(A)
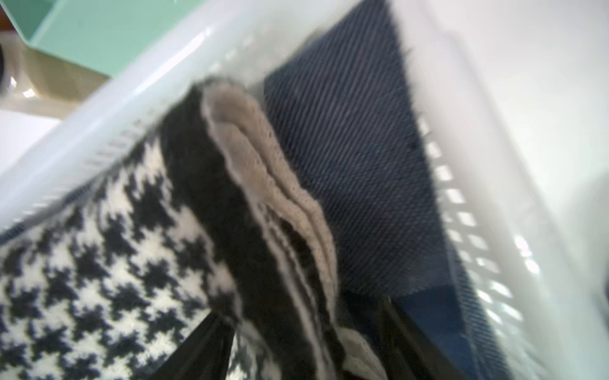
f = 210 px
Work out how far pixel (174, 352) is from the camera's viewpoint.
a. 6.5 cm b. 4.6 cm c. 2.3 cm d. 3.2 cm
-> a. 6.5 cm
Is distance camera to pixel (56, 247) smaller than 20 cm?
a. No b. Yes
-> b. Yes
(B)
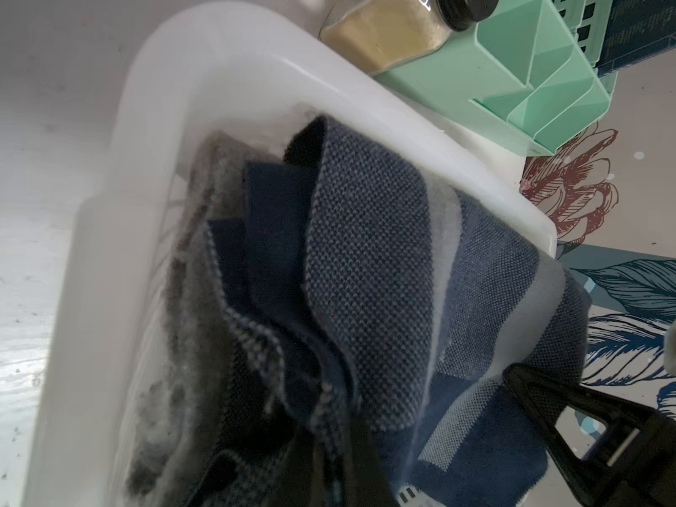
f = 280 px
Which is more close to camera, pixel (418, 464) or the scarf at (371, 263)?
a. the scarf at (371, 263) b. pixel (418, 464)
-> a. the scarf at (371, 263)
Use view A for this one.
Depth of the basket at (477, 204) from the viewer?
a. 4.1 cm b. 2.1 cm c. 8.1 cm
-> c. 8.1 cm
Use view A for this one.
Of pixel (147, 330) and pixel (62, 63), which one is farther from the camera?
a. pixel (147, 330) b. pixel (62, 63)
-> b. pixel (62, 63)
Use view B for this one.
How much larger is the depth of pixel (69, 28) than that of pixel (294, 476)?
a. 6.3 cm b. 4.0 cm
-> a. 6.3 cm
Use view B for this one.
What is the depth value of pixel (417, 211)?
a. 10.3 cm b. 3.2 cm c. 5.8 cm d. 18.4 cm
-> a. 10.3 cm
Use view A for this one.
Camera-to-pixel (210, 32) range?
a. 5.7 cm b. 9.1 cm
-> b. 9.1 cm
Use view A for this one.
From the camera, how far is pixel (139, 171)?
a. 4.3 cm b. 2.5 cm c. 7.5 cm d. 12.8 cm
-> c. 7.5 cm
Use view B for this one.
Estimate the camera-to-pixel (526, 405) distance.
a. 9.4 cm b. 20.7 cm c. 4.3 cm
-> b. 20.7 cm
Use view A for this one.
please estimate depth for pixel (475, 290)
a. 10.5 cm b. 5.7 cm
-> a. 10.5 cm
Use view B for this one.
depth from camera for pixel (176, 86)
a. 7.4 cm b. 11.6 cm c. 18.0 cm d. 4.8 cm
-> a. 7.4 cm
